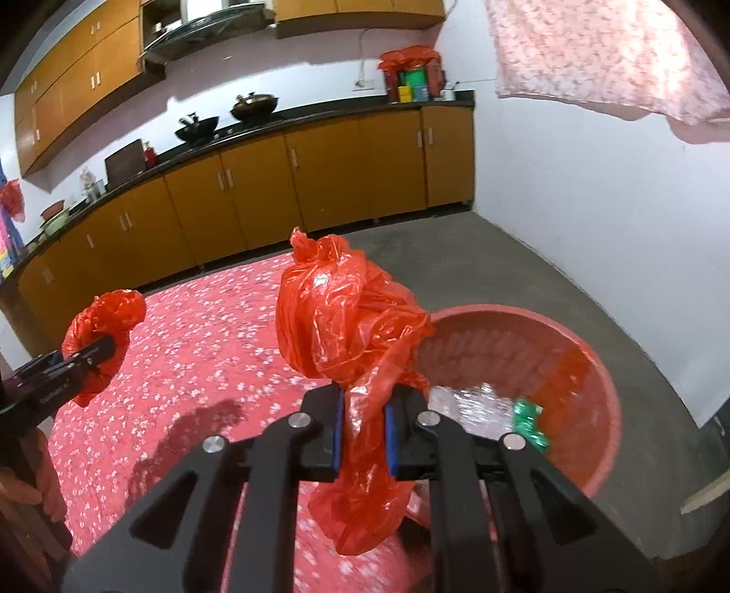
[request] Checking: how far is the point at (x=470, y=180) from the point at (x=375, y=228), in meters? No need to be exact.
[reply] 0.7 metres
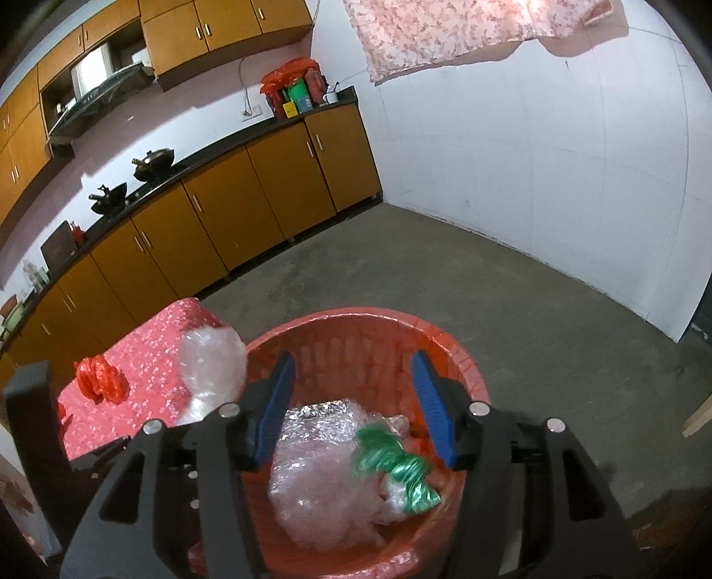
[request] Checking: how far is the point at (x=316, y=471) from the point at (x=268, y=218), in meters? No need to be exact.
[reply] 1.5 metres
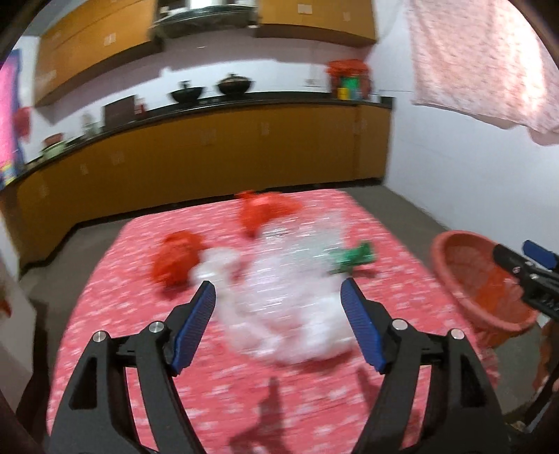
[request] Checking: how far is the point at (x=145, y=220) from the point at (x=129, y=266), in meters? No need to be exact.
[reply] 0.2 metres
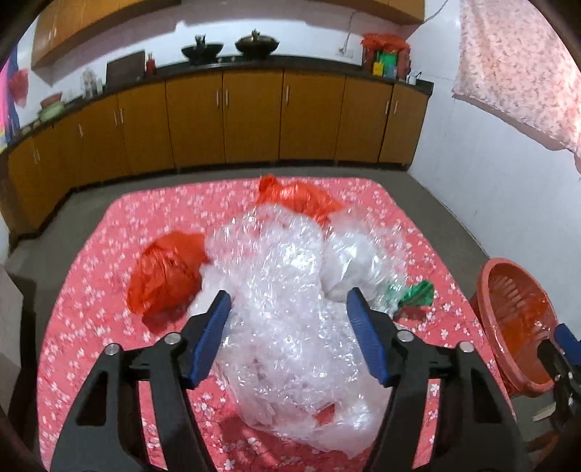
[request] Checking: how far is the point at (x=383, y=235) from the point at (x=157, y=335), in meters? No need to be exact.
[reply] 0.2 metres
